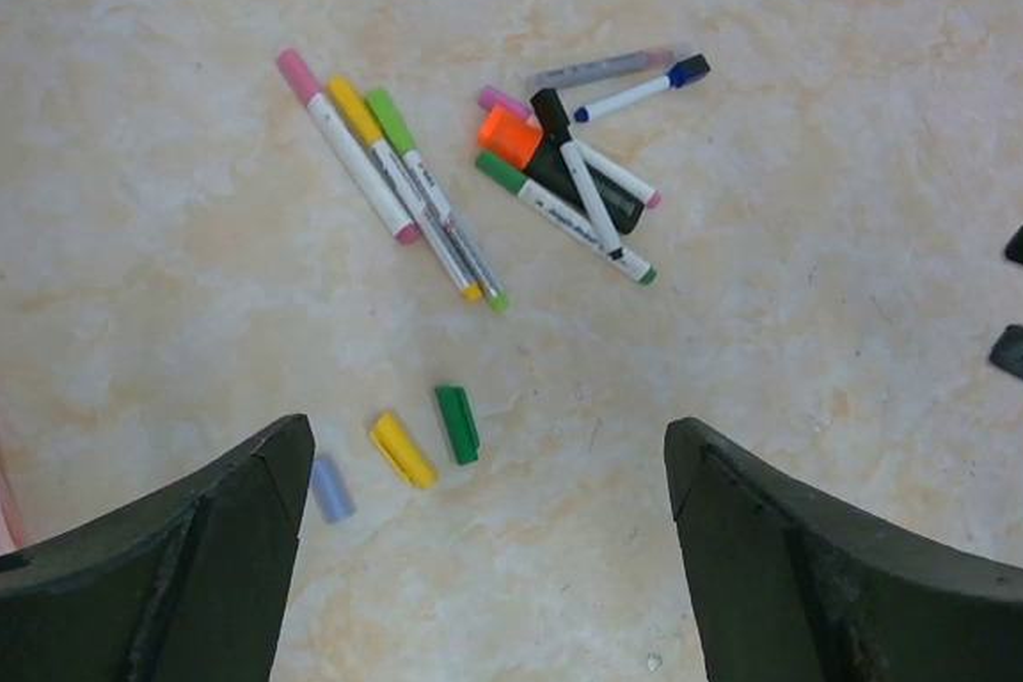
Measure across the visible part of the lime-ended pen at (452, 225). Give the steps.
Physical size ≈ 13.9 cm
Edges: (373, 91), (503, 310)
Size in pixels = √((503 − 373)² + (310 − 91)²) = 255 px
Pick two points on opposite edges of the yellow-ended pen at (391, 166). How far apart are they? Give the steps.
Physical size ≈ 14.2 cm
Edges: (334, 79), (478, 299)
Size in pixels = √((478 − 334)² + (299 − 79)²) = 263 px
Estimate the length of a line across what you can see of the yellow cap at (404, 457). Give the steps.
Physical size ≈ 4.0 cm
Edges: (379, 421), (426, 487)
Size in pixels = √((426 − 379)² + (487 − 421)²) = 81 px
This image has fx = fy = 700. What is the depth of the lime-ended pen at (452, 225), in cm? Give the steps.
Distance from the camera = focal length × physical size / size in pixels = 700 × 13.9 / 255 = 38.2 cm
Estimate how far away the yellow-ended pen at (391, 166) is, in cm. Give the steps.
Distance from the camera = focal length × physical size / size in pixels = 700 × 14.2 / 263 = 37.8 cm
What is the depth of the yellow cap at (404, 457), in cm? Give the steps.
Distance from the camera = focal length × physical size / size in pixels = 700 × 4.0 / 81 = 34.6 cm
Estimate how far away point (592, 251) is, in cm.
40.4
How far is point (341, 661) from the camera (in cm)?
31.8
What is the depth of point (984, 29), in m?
0.554
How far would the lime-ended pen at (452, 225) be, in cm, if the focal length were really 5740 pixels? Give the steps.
Distance from the camera = focal length × physical size / size in pixels = 5740 × 13.9 / 255 = 312.9 cm
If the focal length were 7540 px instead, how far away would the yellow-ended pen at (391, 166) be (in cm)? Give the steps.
Distance from the camera = focal length × physical size / size in pixels = 7540 × 14.2 / 263 = 407.1 cm
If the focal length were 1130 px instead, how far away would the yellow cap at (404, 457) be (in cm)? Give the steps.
Distance from the camera = focal length × physical size / size in pixels = 1130 × 4.0 / 81 = 55.8 cm
